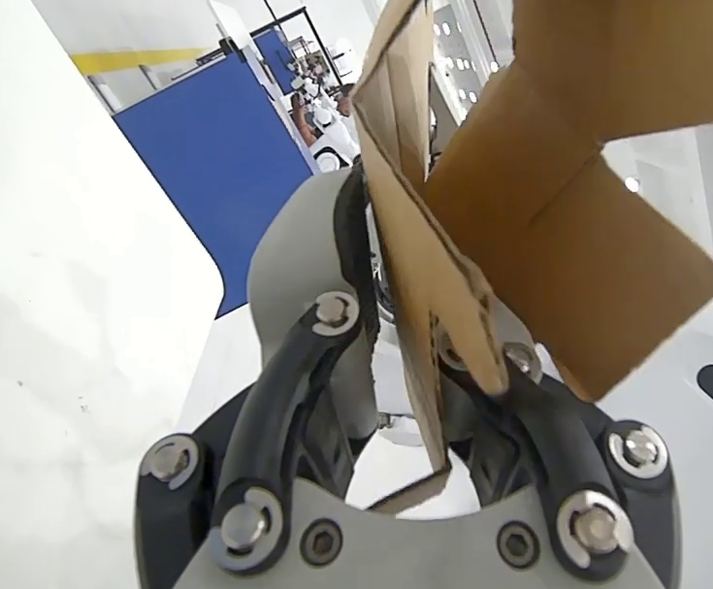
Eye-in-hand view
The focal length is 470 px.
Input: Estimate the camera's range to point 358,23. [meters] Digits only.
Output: 5.898
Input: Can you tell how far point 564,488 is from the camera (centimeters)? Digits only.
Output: 6.6
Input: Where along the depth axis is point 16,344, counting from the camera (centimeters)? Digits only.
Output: 36.3
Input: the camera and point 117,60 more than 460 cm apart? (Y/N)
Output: N
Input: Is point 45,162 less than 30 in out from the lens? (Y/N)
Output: Y
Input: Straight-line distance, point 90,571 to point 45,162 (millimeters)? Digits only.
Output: 360
